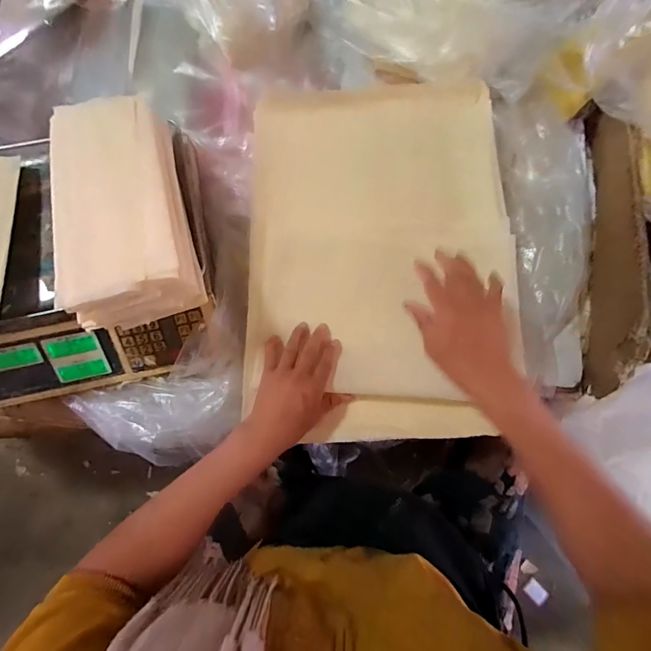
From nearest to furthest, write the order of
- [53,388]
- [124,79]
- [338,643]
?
1. [338,643]
2. [53,388]
3. [124,79]

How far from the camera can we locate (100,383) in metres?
0.497

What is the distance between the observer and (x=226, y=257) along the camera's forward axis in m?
0.529

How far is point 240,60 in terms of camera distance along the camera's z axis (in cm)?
63.4

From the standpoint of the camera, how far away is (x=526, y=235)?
0.563 m

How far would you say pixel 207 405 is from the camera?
49.8cm

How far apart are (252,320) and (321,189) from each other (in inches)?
8.21

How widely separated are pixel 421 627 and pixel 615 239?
1.673ft

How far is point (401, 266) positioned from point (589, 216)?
323 millimetres

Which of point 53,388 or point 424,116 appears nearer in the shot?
point 53,388

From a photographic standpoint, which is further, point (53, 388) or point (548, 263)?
point (548, 263)

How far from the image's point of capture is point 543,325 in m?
0.539

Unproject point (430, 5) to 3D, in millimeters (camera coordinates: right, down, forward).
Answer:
(160, -490, 581)

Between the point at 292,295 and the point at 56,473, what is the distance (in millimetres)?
886

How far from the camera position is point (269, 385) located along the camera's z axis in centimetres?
43.0

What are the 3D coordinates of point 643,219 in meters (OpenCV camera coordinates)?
(0.378, -0.127, 0.465)

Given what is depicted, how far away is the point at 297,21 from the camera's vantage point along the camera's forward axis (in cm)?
61.4

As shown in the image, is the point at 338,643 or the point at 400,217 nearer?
the point at 338,643

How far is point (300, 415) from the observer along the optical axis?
41.7cm

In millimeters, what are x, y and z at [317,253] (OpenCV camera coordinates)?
(-11, -98, 523)

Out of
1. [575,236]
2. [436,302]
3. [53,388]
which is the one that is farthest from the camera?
[575,236]

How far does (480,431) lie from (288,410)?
0.723 feet

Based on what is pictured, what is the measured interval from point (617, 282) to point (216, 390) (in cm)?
52.6
